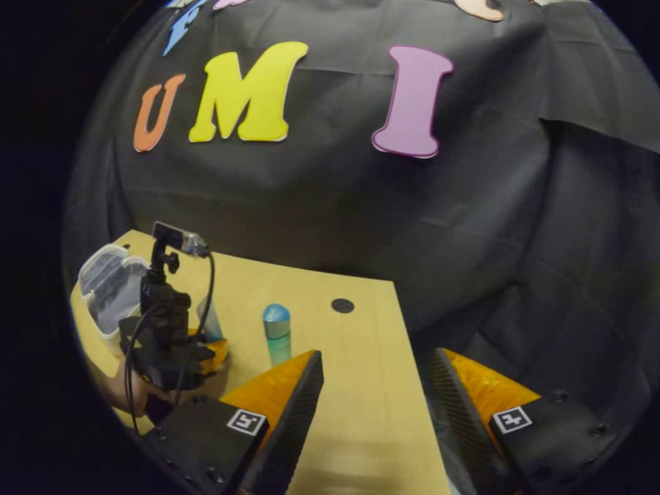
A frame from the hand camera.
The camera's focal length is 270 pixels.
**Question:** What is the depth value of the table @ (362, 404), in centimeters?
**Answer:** 35.6 cm

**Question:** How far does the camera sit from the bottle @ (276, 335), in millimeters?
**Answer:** 349 mm

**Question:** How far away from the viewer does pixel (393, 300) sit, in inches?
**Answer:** 25.8 in

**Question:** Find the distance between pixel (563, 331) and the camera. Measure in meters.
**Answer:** 0.521 m

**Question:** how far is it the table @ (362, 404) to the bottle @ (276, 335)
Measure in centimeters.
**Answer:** 19.1 cm

